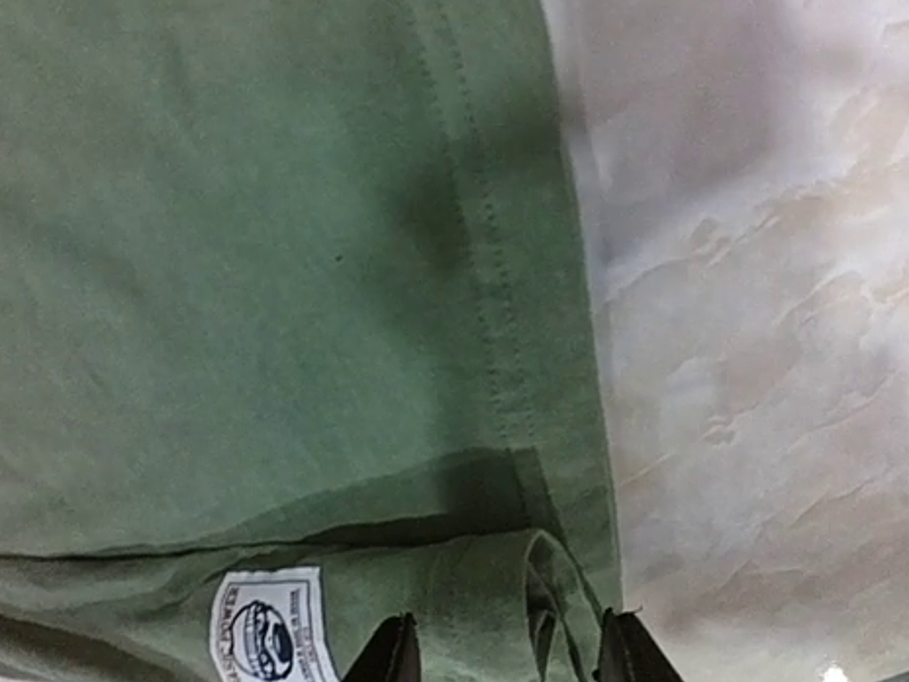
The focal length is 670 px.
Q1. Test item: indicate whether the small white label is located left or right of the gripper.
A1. left

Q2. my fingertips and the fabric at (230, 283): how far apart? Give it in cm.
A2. about 9.5cm

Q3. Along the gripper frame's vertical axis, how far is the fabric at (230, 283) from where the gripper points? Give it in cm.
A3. up: 3.2cm

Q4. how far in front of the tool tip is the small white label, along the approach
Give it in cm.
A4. about 4.3cm

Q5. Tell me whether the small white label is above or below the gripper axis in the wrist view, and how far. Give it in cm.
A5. down: 6.6cm

